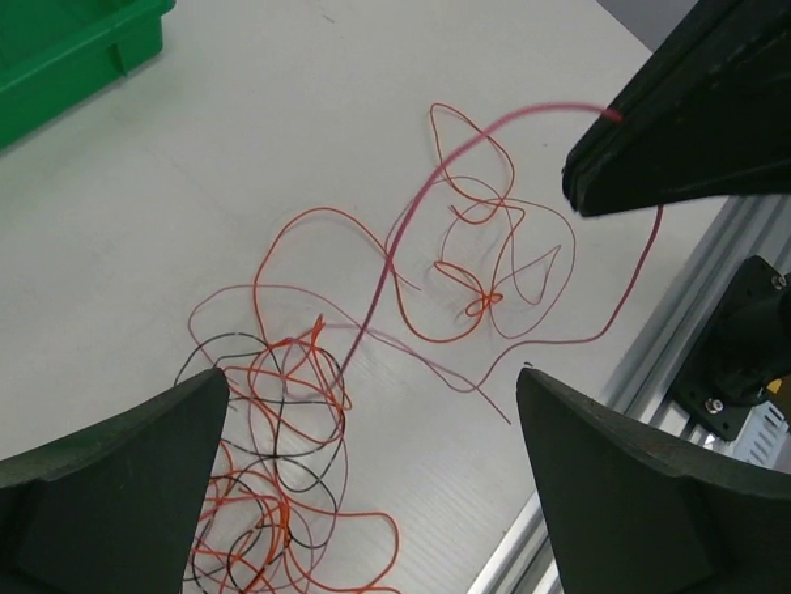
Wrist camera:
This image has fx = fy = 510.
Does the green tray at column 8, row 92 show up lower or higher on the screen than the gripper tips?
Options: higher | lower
higher
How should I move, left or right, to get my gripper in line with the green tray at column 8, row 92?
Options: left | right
left
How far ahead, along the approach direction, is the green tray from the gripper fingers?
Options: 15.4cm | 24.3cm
24.3cm
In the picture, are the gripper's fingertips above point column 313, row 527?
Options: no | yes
yes
